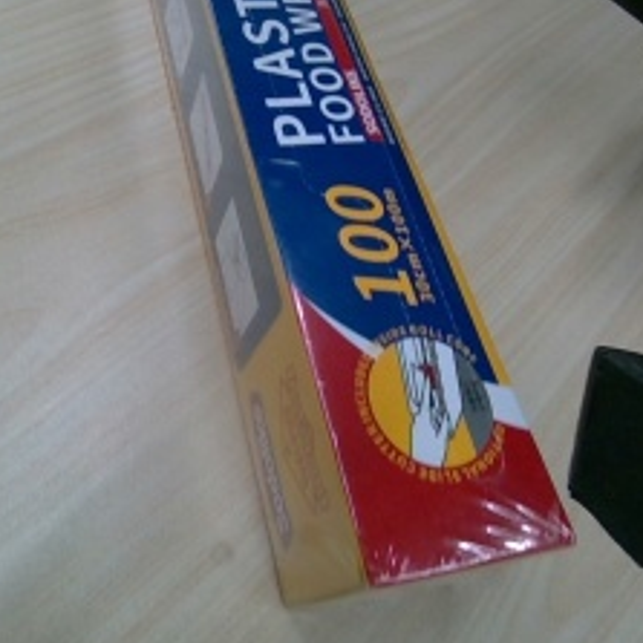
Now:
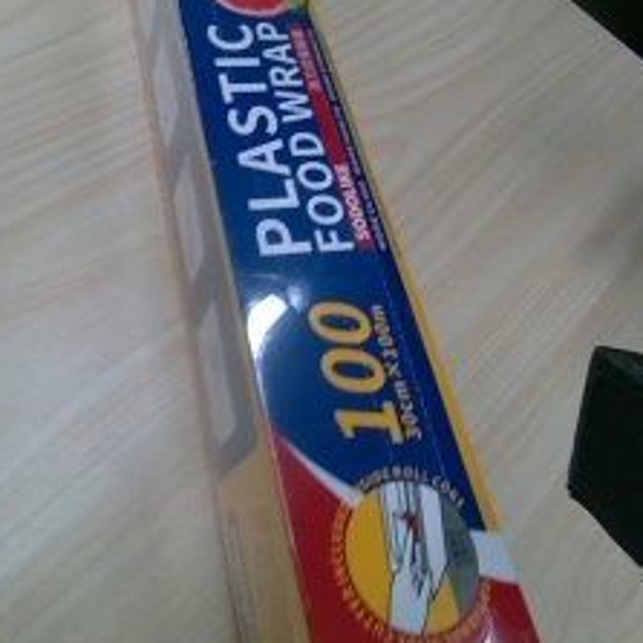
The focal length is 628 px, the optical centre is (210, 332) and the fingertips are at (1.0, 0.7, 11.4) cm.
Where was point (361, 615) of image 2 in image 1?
[385, 449]
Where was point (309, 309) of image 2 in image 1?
[326, 191]
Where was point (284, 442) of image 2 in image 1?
[308, 302]
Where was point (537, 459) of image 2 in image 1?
[542, 364]
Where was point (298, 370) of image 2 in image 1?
[318, 242]
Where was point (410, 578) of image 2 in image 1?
[429, 419]
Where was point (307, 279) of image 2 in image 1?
[322, 165]
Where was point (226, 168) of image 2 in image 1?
[243, 72]
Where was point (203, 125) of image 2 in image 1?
[220, 35]
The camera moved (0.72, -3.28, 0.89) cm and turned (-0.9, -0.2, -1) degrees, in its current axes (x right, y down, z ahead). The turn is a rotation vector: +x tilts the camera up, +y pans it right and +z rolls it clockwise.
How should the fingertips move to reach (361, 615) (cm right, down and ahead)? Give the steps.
In image 1: (385, 449)
Lens distortion: small
Corrected for the turn = (385, 449) rotated by (0.9, 0.2, 1) degrees = (385, 442)
Disparity in y = 442 - 615 = -173 px
Pixels from centre = 442 - 332 = 110 px
Depth = (focal length * move down - pixels from centre * move ahead) / disparity = (628 * (-3.28) - 110 * 0.89) / (-173) = (-2059.84 - 97.9) / (-173) = -2157.74 / (-173) = 12.5 cm
Right of the camera = (x - centre x) * depth / focal length = (361 - 210) * 12.5 / 628 = 3.0 cm
Down from the camera = (y - centre y) * depth / focal length = (615 - 332) * 12.5 / 628 = 5.6 cm
Offset = (right, down, depth) - fingertips = (3.0, 5.6, 12.5) - (1.0, 0.7, 11.4) = (2.0, 4.9, 1.1) cm
Would the fingertips close on that exact spot? no
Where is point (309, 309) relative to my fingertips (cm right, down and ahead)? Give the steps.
In image 1: (326, 191)
Lens distortion: small
Corrected for the turn = (326, 191) rotated by (0.9, 0.2, 1) degrees = (331, 183)
Disparity in y = 183 - 309 = -126 px
Pixels from centre = 183 - 332 = -149 px
Depth = (focal length * move down - pixels from centre * move ahead) / disparity = (628 * (-3.28) - (-149) * 0.89) / (-126) = (-2059.84 - (-132.61)) / (-126) = -1927.23 / (-126) = 15.3 cm
Right of the camera = (x - centre x) * depth / focal length = (309 - 210) * 15.3 / 628 = 2.4 cm
Down from the camera = (y - centre y) * depth / focal length = (309 - 332) * 15.3 / 628 = -0.6 cm
Offset = (right, down, depth) - fingertips = (2.4, -0.6, 15.3) - (1.0, 0.7, 11.4) = (1.4, -1.3, 3.9) cm
Would the fingertips close on that exact spot? no
